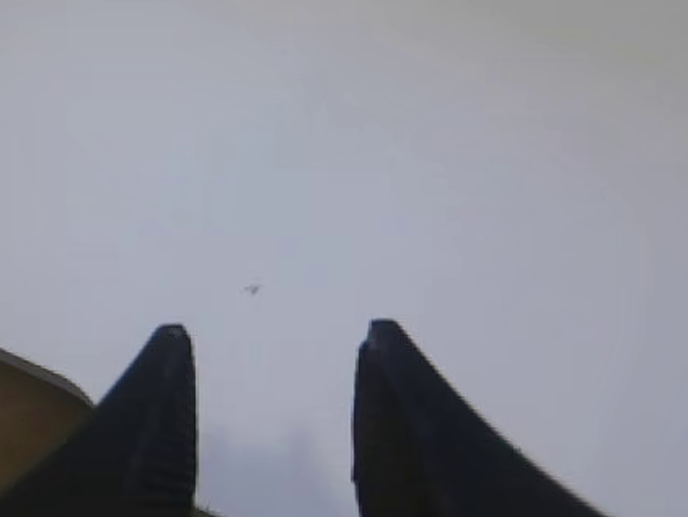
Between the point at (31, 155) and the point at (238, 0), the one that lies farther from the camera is the point at (238, 0).
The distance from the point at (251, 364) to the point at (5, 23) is 27 cm.
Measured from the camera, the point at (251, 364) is 35 cm away.
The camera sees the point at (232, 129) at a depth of 43 cm.
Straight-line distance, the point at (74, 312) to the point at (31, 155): 10 cm.
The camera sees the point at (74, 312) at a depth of 36 cm.
